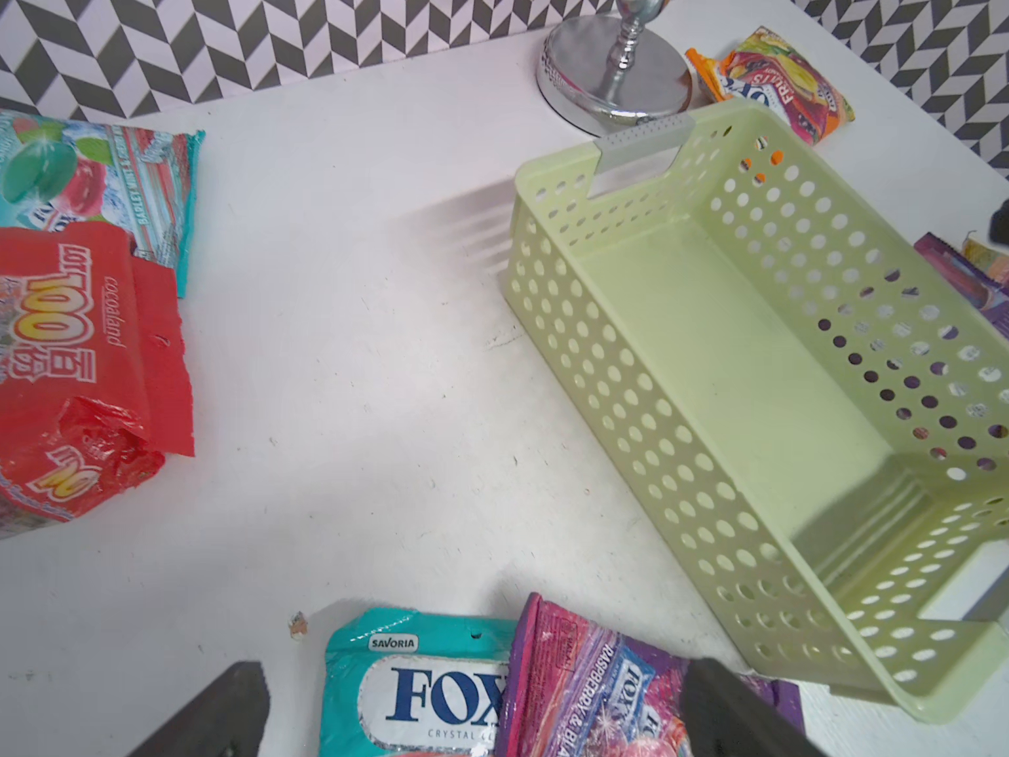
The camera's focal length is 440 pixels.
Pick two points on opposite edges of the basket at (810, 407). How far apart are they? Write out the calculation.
Real size ≈ 21.6 cm
Edge pixels: (643, 506), (956, 292)
Size in the image = sqrt((956 - 643)^2 + (506 - 292)^2) = 379 px
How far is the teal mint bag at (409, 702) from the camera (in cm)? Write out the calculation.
Real size ≈ 8.2 cm
Edge pixels: (324, 694), (498, 711)
Size in the image = sqrt((498 - 324)^2 + (711 - 694)^2) = 175 px
Distance = focal length * real size / size in the image = 440 * 8.2 / 175 = 20.6 cm
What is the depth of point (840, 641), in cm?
17.7
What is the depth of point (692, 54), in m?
0.446
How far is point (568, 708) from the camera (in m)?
0.203
